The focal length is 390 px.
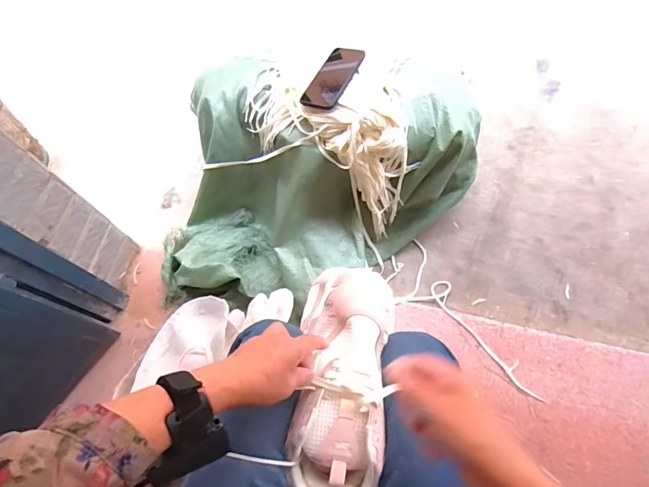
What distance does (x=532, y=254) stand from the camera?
3.363ft

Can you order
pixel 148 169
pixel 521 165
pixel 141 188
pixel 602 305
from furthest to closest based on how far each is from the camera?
pixel 148 169 > pixel 141 188 > pixel 521 165 > pixel 602 305

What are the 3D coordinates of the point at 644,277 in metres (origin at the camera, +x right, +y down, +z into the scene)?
(0.784, 0.082, 0.966)

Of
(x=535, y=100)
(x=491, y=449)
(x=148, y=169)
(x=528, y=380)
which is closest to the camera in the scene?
(x=491, y=449)

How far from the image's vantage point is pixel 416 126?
0.843 meters

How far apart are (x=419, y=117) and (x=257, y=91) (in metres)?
0.370

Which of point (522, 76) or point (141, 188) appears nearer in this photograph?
point (522, 76)

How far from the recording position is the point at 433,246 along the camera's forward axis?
1.021 m

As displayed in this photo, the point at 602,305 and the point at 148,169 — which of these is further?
the point at 148,169

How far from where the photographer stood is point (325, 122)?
0.819 metres

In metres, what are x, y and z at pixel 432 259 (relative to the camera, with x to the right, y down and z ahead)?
(0.276, 0.041, 1.007)

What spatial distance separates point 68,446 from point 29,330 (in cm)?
57.8

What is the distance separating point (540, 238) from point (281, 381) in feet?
3.017

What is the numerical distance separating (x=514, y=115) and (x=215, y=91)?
2.996ft

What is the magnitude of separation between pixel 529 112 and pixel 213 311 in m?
1.163

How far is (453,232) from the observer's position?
3.416 feet

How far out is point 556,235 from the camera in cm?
104.4

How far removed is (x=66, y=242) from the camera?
813 millimetres

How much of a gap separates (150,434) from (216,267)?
622mm

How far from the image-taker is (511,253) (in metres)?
1.024

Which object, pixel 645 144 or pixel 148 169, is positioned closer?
pixel 645 144

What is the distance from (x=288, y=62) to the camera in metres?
0.927

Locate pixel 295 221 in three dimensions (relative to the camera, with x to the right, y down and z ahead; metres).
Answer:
(-0.067, -0.050, 0.915)
